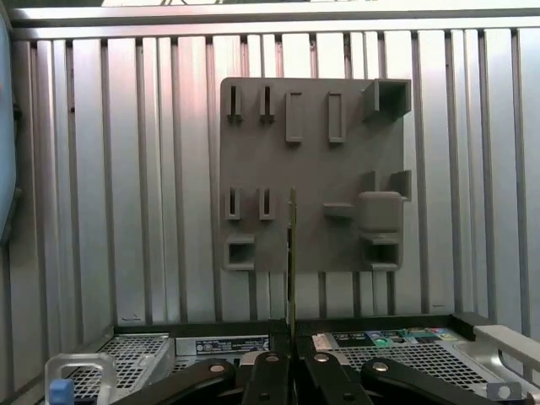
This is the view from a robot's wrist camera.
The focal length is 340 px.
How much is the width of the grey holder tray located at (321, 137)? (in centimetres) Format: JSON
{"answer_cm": 20.0}
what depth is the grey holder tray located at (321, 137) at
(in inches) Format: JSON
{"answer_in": 14.7}
